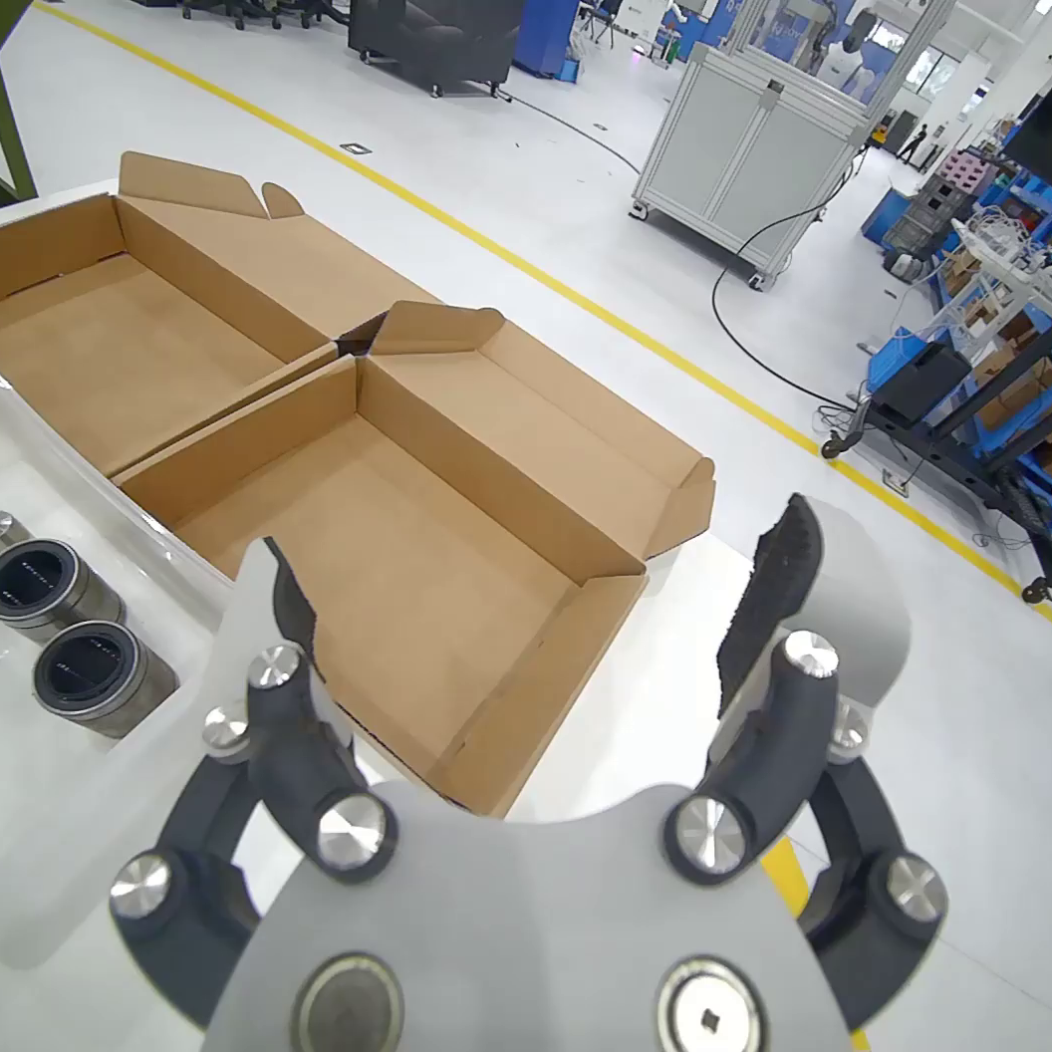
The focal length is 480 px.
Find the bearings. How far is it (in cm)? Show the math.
Pixel: (100, 661)
Opposite edges: (56, 636), (140, 721)
Apparent size = √((140 − 56)² + (721 − 636)²) = 120 px
Physical size ≈ 6.5 cm
Distance = focal length × physical size ÷ apparent size = 480 × 6.5 ÷ 120 = 26.0 cm
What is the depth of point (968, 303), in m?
2.44
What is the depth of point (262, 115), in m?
2.11
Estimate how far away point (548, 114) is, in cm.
369.8
